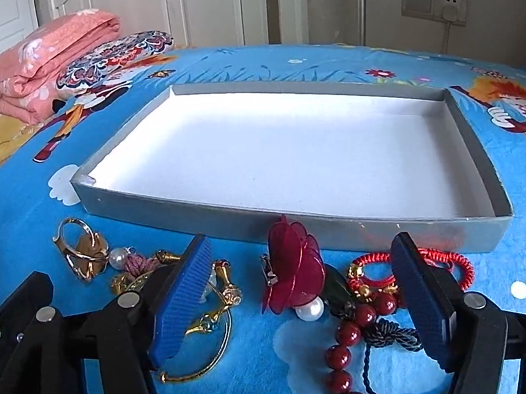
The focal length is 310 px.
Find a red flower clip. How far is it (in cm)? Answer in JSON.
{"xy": [295, 274], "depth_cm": 12.2}
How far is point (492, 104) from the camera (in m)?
0.319
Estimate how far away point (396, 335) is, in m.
0.120
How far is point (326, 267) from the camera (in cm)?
15.4
